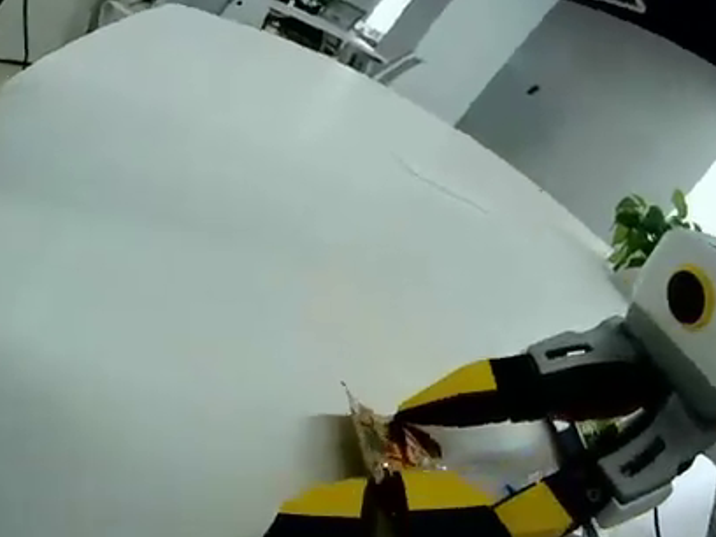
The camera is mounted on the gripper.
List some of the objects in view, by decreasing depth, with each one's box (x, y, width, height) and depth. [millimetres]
1. white office chair: [372, 53, 51, 33]; 1572 mm
2. green potted plant: [609, 190, 91, 100]; 879 mm

